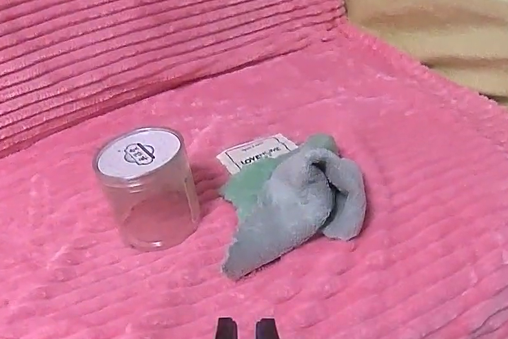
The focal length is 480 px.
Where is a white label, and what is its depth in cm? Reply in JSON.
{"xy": [233, 158], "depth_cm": 53.4}
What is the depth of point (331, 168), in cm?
40.1
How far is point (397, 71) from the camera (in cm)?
68.6
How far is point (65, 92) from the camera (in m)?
0.64
